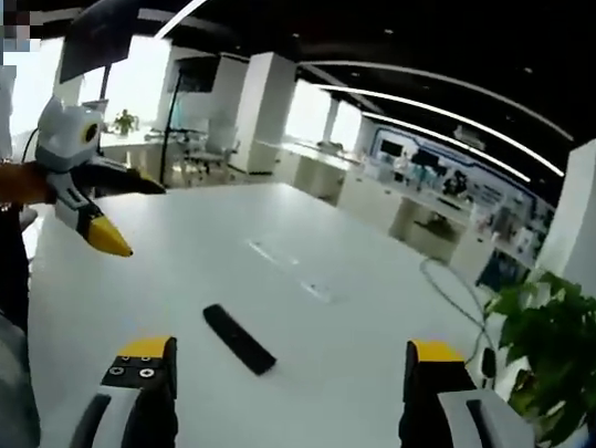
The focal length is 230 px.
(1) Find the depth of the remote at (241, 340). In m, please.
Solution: In camera coordinates, the remote at (241, 340) has a depth of 0.325 meters.
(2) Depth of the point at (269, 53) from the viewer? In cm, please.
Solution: The z-distance from the camera to the point at (269, 53) is 324.1 centimeters.
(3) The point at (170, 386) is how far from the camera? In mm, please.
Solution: From the viewpoint of this photo, the point at (170, 386) is 62 millimeters away.
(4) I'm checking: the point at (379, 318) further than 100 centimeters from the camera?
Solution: no
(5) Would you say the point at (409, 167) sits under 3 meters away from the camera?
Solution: no
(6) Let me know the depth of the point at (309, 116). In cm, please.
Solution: Looking through the camera, the point at (309, 116) is about 483.3 centimeters away.
